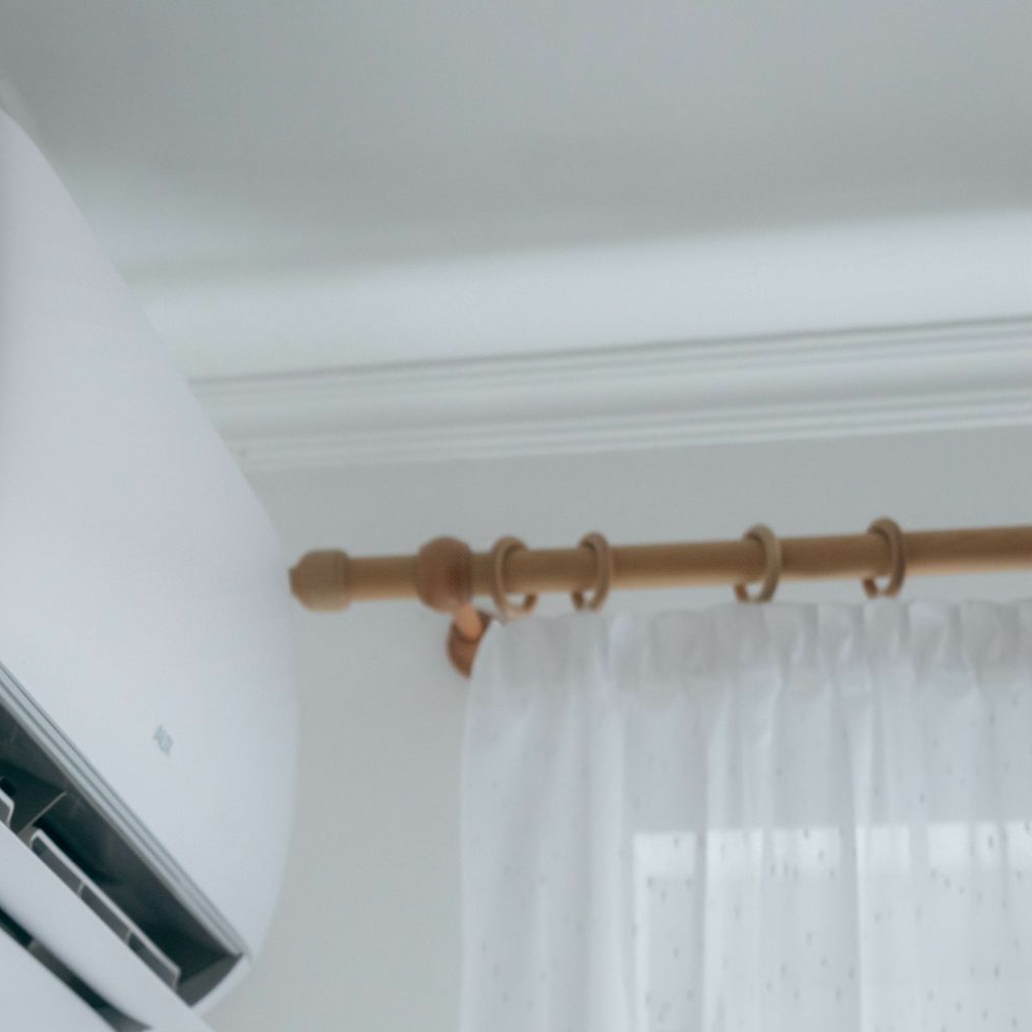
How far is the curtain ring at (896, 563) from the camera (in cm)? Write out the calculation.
Opposite edges: (889, 517), (881, 597)
Real size ≈ 5.2 cm
Size in the image = √((889 − 881)² + (597 − 517)²) = 80 px
Focal length ≈ 4830 px
Depth = focal length × real size ÷ size in the image = 4830 × 5.2 ÷ 80 = 313.9 cm
